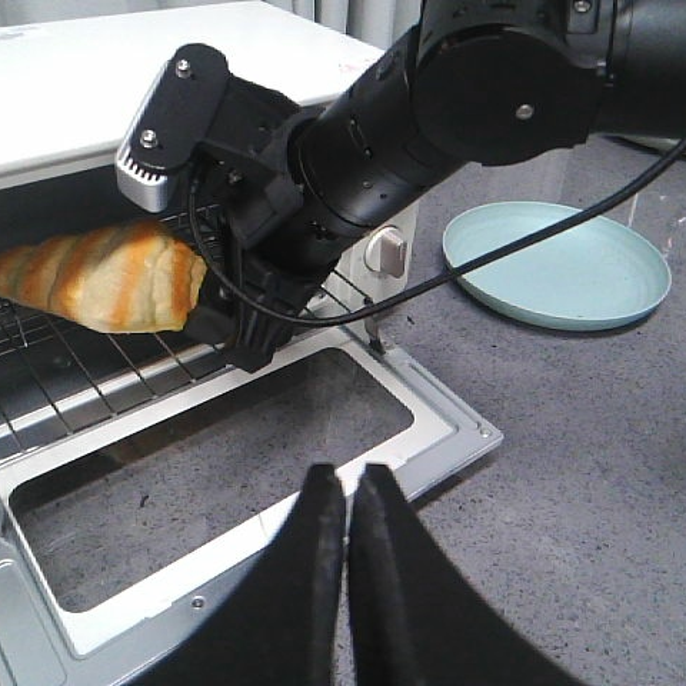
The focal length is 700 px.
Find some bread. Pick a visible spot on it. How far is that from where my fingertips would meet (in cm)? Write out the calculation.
Where the fingertips would meet: at (348, 514), depth ≈ 11.6 cm
Bread: at (116, 279), depth ≈ 39.2 cm
Forward = object depth - fingertip depth = 39.2 - 11.6 = 27.6 cm
Right of the fingertips ≈ -13.0 cm
Down from the fingertips ≈ -5.3 cm
Straight-line distance = sqrt(forward^2 + right^2 + down^2) = sqrt(27.6^2 + (-13.0)^2 + (-5.3)^2) = 31.0 cm
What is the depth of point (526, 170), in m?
0.820
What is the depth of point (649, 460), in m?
0.467
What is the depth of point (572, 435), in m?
0.481
